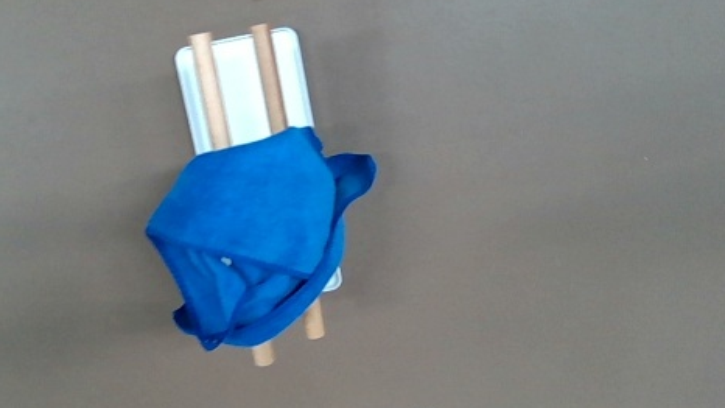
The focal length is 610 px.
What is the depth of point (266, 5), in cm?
52.3
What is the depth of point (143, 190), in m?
0.553
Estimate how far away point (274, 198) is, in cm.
41.9
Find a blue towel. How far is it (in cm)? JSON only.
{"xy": [245, 231], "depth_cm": 41.0}
